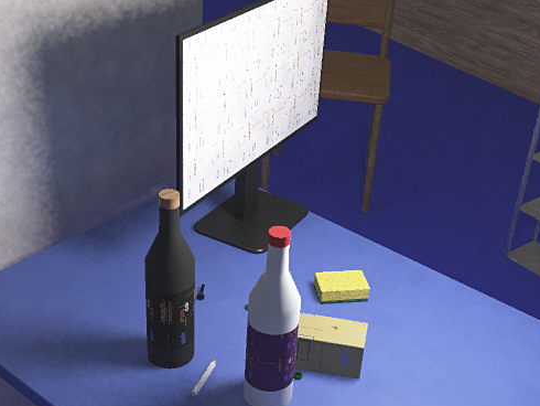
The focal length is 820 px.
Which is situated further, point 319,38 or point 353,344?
point 319,38

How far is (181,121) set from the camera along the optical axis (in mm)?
1370

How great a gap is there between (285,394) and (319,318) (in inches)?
6.10

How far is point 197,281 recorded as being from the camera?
153.0cm

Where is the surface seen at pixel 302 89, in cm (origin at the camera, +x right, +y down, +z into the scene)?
(6.9, -23.8, 174.3)

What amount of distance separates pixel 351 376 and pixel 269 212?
51.7cm

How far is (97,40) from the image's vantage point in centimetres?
160.4

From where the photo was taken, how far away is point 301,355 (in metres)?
1.319

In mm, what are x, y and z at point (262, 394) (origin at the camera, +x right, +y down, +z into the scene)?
(-11, 289, 1232)

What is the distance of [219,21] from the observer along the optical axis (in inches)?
54.42

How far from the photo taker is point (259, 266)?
1.586 m

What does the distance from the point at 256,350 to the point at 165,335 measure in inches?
6.62

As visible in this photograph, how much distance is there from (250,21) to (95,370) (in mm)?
655

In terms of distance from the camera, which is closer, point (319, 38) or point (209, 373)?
point (209, 373)

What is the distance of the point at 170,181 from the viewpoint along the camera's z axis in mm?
1917

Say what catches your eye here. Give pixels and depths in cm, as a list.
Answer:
- sponge (341,287): 148.6 cm
- box (330,345): 129.7 cm
- bottle (170,289): 124.1 cm

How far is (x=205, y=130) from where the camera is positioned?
1.445 m
